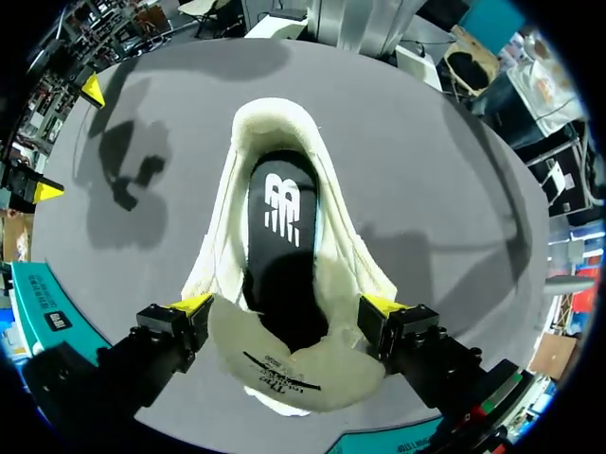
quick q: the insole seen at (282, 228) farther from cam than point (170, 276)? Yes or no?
no
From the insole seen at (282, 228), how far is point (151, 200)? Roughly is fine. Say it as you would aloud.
one hundred eighty-six millimetres
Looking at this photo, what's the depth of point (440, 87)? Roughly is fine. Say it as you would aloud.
four hundred ninety millimetres
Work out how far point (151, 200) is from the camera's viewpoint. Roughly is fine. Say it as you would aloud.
two hundred eleven millimetres
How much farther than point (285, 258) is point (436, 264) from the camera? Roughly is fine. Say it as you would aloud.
thirty-eight millimetres
